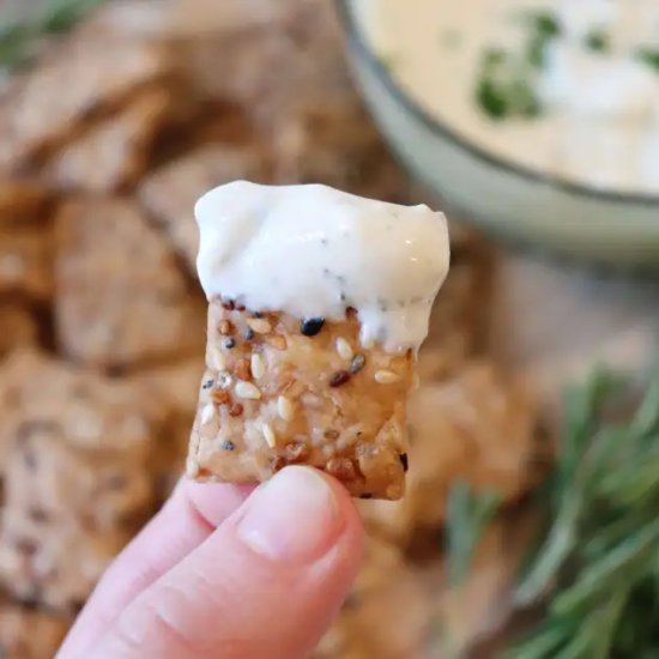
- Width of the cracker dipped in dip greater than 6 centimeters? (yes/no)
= No.
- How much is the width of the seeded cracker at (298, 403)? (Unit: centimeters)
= 2.5
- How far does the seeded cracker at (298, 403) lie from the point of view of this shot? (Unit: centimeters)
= 20.5
